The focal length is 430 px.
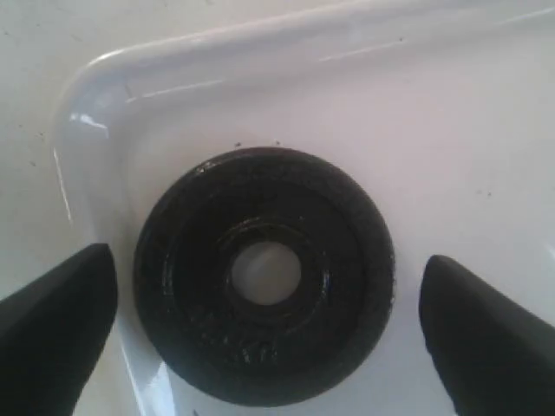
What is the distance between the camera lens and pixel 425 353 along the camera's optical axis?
15.7 cm

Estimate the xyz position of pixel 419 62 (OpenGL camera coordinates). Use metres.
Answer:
(0.051, 0.046, -0.154)

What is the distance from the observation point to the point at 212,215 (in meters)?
0.137

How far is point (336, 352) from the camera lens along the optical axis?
139mm

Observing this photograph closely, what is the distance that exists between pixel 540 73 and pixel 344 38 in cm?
7.0

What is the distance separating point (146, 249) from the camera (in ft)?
0.447

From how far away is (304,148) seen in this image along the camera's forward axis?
152 millimetres

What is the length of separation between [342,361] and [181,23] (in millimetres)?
126

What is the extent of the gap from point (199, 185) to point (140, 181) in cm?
2.6

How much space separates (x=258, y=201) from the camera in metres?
0.138

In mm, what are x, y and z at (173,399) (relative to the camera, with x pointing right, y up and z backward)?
(-36, -73, -151)

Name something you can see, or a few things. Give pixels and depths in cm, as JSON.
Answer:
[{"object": "black plate", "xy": [264, 273], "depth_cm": 14.4}, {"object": "white tray", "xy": [218, 61], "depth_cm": 15.0}]

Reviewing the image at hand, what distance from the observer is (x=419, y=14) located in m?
0.151

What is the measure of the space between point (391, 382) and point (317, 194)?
7.6 centimetres

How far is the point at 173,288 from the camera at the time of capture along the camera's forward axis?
137 millimetres
